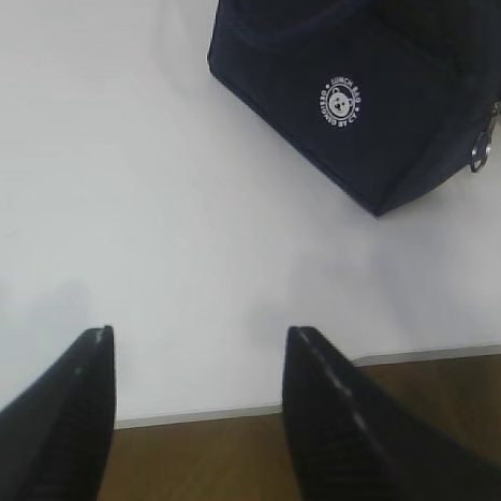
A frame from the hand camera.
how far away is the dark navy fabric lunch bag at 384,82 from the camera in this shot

about 30.6 centimetres

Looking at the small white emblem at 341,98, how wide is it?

about 2.9 centimetres

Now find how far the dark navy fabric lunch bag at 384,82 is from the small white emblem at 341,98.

about 3.4 centimetres

